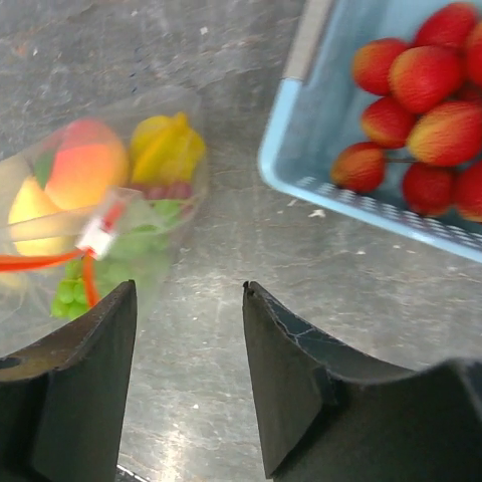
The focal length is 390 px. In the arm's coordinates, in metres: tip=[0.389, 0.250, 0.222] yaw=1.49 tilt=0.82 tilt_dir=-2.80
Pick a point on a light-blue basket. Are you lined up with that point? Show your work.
Light-blue basket: at (319, 104)
Going straight down, the gripper lands at: (286, 227)
Gap right in the picture ≈ 0.024 m
Gap up in the picture ≈ 0.095 m
Picture right, in the arm's axes = (cos(yaw), sin(yaw)) = (cos(1.49), sin(1.49)) = (0.081, 0.997)
Picture up, in the arm's axes = (-sin(yaw), cos(yaw)) = (-0.997, 0.081)
Move = gap right * picture right + gap up * picture up = 0.024 * (0.081, 0.997) + 0.095 * (-0.997, 0.081) = (-0.093, 0.032) m
Target = tip + move = (0.389, 0.250) + (-0.093, 0.032) = (0.296, 0.282) m
Length of the move = sqrt((-0.093)^2 + 0.032^2) = 0.098 m
Lined up (within 0.02 m)? 0.098 >= 0.02, so no
